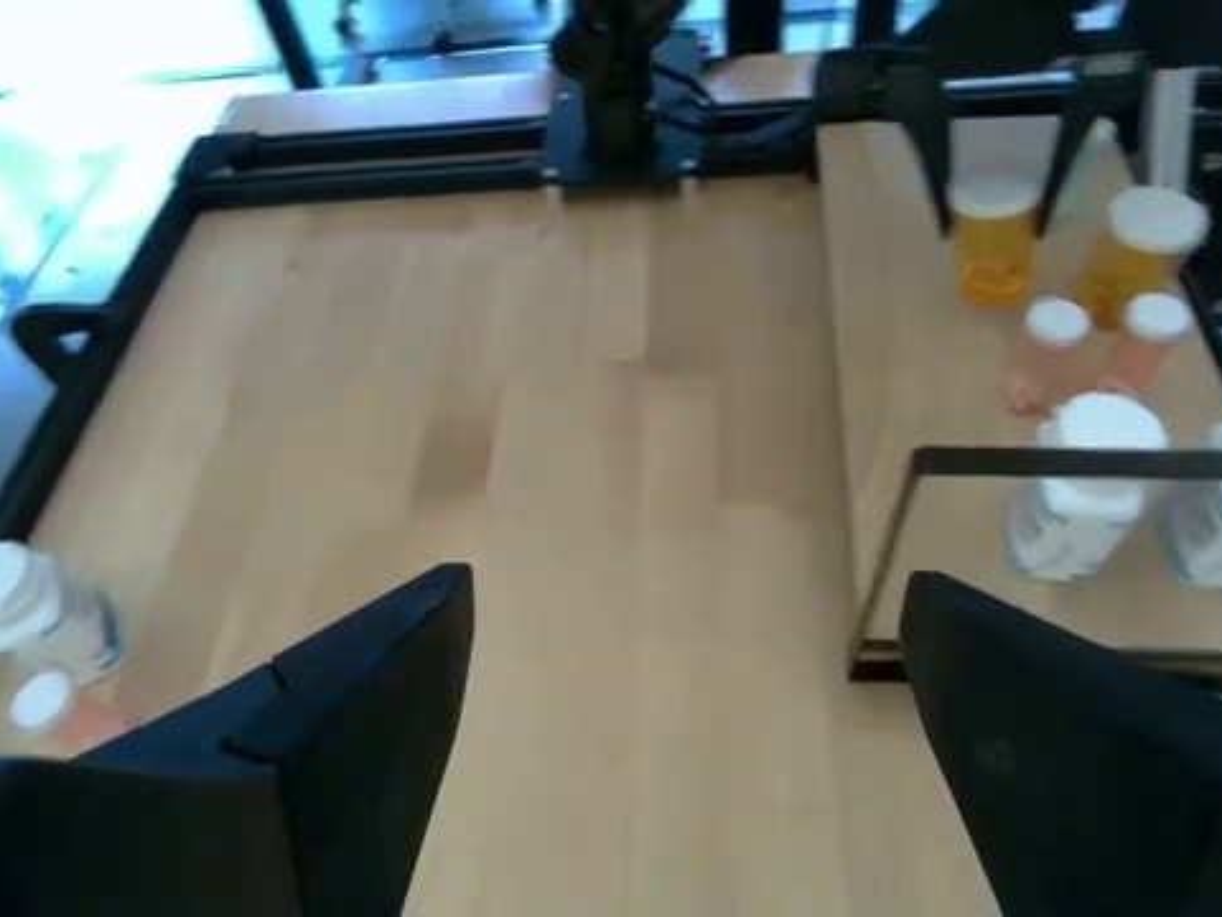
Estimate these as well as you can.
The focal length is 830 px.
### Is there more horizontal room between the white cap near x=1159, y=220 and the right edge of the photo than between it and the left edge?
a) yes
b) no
b

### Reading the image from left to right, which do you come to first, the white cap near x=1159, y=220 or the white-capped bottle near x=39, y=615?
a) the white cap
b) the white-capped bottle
b

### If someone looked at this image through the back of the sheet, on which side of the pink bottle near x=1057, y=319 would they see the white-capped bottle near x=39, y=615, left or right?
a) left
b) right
b

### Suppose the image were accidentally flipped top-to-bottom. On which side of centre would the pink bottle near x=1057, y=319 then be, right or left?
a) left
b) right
b

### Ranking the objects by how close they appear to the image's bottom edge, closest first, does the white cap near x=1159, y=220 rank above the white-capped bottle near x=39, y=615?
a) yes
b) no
b

